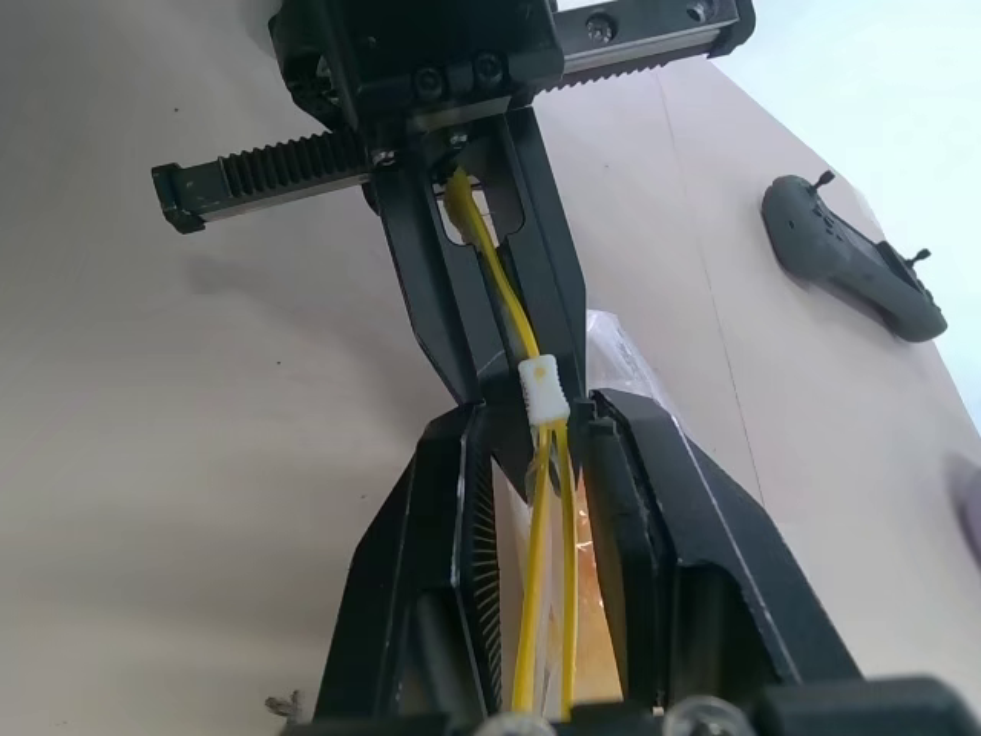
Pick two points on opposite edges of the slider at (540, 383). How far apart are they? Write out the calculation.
Physical span ~ 1.1 cm
Edges: (534, 359), (551, 424)
Span in pixels = sqrt((551 - 534)**2 + (424 - 359)**2) = 67 px
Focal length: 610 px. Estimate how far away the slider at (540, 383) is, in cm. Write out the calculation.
Distance = focal length * physical span / span in pixels = 610 * 1.1 / 67 = 10.0 cm
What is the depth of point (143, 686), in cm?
10.0
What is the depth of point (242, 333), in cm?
13.8
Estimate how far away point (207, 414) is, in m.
0.127
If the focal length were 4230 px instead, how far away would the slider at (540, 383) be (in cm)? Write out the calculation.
Distance = focal length * physical span / span in pixels = 4230 * 1.1 / 67 = 69.4 cm
